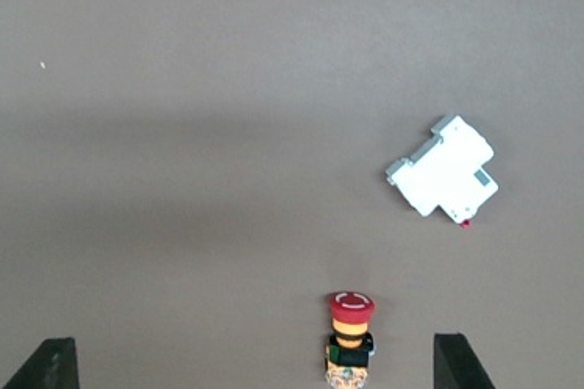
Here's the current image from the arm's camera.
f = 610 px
[INFO] gripper tip distance to the red buttons located at (348, 339): 357 mm.
